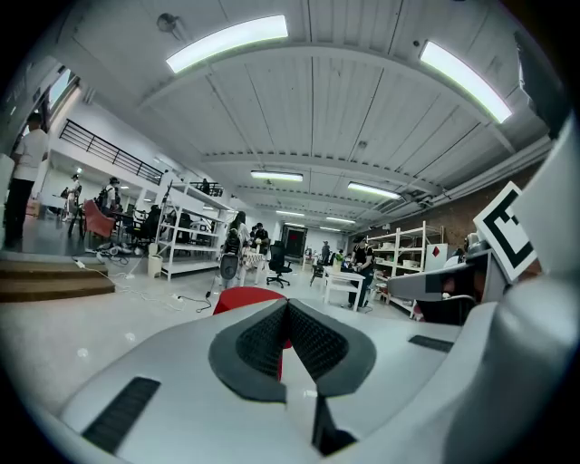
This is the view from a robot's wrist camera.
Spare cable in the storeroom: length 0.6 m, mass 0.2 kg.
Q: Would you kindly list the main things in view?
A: Gripper, people, chairs, tables, shelves, ceiling lights, steps, a black-and-white marker
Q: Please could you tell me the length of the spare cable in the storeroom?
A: 0.6 m
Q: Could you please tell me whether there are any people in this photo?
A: Yes, there are several.
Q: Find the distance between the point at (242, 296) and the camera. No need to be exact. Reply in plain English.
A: I'd say 0.9 m.
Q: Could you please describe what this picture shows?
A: A wide-angle view from above a gripper shows a large, bright workspace with people, desks, chairs and white shelving under a ceiling with long lights.
